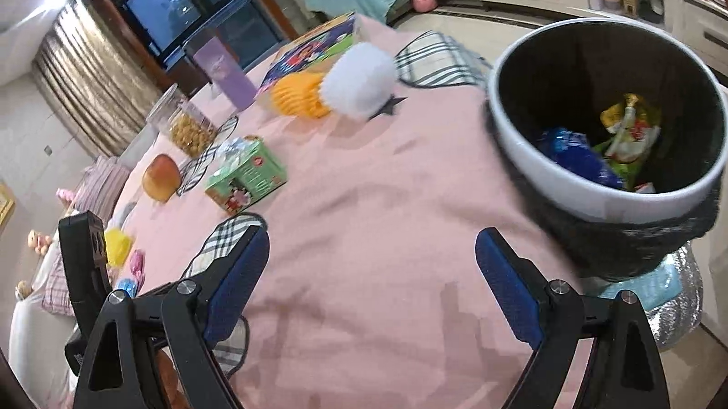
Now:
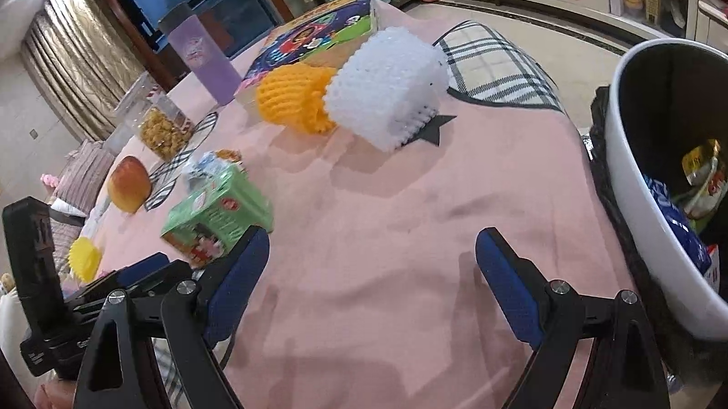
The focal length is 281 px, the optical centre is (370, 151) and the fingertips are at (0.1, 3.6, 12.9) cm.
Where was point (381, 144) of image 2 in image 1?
[358, 119]
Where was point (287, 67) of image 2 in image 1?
[294, 74]
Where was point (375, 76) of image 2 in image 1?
[351, 76]
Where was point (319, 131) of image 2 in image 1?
[318, 117]
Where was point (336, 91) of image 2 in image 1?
[326, 87]
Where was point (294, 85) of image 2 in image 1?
[299, 86]
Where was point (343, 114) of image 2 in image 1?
[331, 101]
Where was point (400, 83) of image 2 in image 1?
[367, 79]
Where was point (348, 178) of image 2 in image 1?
[337, 142]
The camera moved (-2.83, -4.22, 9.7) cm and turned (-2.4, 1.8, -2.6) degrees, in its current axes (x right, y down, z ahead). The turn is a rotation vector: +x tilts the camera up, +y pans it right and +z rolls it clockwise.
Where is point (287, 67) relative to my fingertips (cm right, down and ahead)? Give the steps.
In image 1: (294, 74)
Lens distortion: too large to triangulate
Estimated depth ≈ 23.6 cm
Right of the camera ≈ -7.4 cm
Down from the camera ≈ -7.6 cm
Offset = (right, down, depth) − fingertips = (-7.4, -7.6, 23.6) − (0.1, 3.6, 12.9) = (-7.5, -11.2, 10.7) cm
Between the fingers? no
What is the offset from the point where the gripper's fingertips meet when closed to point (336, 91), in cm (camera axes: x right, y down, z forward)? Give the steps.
In image 1: (326, 87)
Lens distortion: too large to triangulate
Estimated depth ≈ 18.2 cm
Right of the camera ≈ -2.3 cm
Down from the camera ≈ -4.0 cm
Offset = (right, down, depth) − fingertips = (-2.3, -4.0, 18.2) − (0.1, 3.6, 12.9) = (-2.4, -7.6, 5.3) cm
Between the fingers? no
